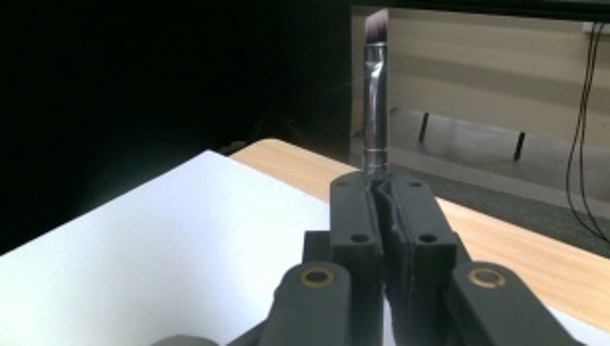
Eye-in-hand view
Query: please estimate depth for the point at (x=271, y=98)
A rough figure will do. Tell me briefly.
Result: Depth: 123 cm.
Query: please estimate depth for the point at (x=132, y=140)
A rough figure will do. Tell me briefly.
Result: Depth: 94 cm.
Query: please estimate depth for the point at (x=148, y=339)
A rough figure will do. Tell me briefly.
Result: Depth: 34 cm.
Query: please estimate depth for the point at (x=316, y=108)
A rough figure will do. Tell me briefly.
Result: Depth: 135 cm.
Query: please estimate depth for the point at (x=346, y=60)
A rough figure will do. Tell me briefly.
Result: Depth: 134 cm.
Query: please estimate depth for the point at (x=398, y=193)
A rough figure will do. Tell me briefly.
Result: Depth: 10 cm.
